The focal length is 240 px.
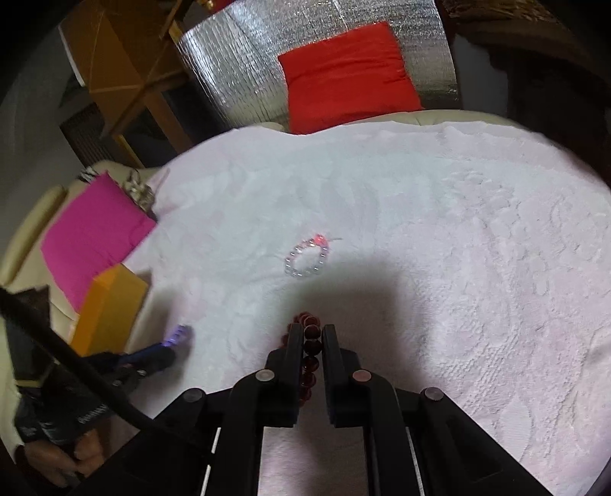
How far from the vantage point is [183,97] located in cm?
70.6

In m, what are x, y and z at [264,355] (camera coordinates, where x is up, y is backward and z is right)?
(-0.067, -0.170, -0.035)

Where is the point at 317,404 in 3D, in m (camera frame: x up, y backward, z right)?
(-0.087, -0.134, 0.005)

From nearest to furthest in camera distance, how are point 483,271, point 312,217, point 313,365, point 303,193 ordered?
point 313,365, point 483,271, point 312,217, point 303,193

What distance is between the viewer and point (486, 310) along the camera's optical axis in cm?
12.9

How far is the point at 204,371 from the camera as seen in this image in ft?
0.595

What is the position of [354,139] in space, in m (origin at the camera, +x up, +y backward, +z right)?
(0.230, -0.367, 0.080)

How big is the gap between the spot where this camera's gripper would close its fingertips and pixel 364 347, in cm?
4.3

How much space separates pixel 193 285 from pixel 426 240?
262 mm

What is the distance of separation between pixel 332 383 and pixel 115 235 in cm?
69.4

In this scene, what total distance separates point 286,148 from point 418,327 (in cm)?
46.0

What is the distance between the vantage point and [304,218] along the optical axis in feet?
0.855

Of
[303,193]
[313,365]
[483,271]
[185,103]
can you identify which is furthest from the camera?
[185,103]

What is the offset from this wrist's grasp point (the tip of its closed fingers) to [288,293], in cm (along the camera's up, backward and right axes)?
(1.5, -7.0, -1.9)

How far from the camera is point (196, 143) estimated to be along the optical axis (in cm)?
82.4

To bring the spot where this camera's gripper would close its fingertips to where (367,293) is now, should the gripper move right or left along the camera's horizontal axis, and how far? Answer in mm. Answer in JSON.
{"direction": "right", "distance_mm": 43}

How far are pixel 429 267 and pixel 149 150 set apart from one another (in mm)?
1210

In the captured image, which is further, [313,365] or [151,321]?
[151,321]

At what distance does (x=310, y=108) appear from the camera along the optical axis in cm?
57.8

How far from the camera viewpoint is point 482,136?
24.3cm

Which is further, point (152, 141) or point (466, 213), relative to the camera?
point (152, 141)

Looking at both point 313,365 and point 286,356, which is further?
point 313,365

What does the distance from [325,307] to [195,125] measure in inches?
40.63

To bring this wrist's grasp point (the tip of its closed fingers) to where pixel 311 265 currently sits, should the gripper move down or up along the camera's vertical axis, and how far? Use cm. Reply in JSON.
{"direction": "up", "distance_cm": 3.9}

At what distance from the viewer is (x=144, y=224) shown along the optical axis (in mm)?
531

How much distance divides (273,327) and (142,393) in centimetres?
18.8

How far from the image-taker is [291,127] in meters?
0.621
